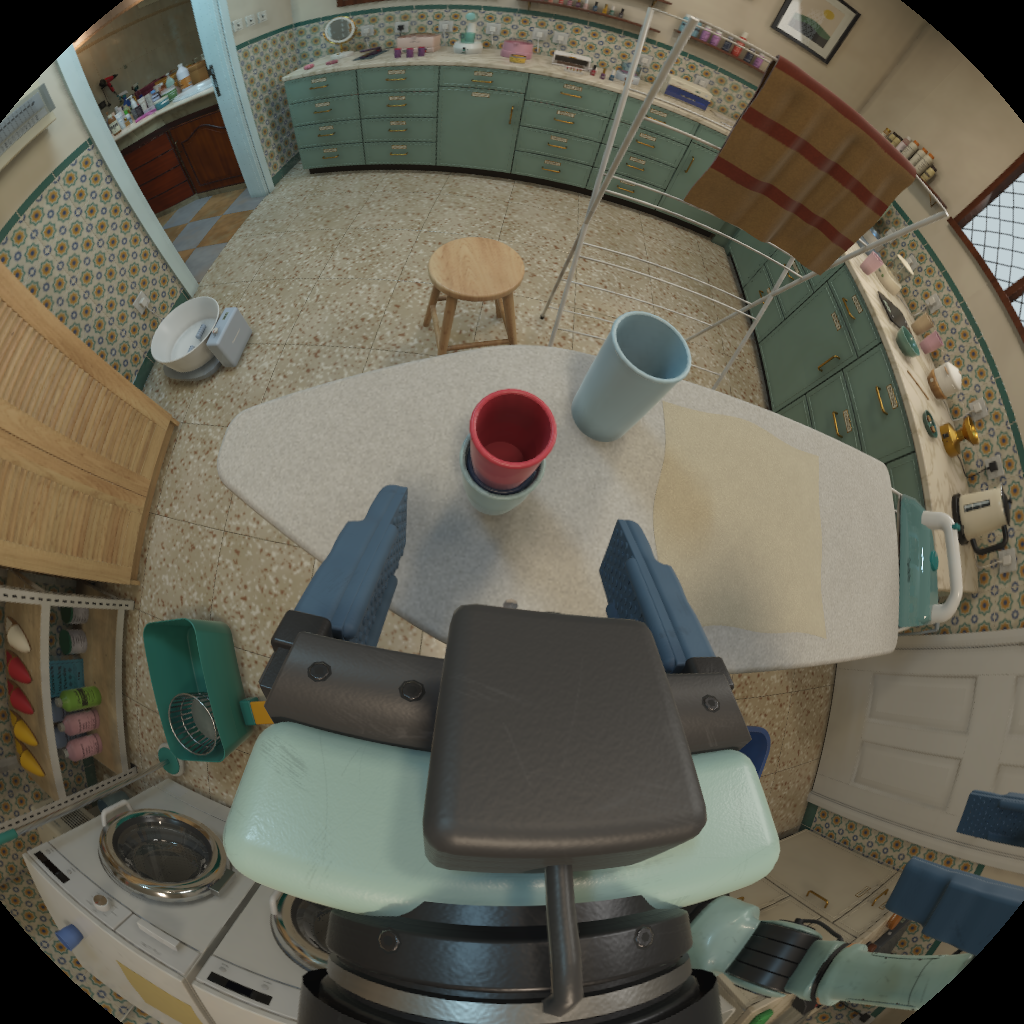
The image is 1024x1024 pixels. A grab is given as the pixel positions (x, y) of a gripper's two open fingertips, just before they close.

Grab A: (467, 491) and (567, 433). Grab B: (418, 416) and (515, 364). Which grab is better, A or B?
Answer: A

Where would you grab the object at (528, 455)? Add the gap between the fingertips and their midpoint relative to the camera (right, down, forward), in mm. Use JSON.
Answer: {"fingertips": [[454, 431], [559, 464]], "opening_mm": 79, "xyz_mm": [-4, -46, 276]}

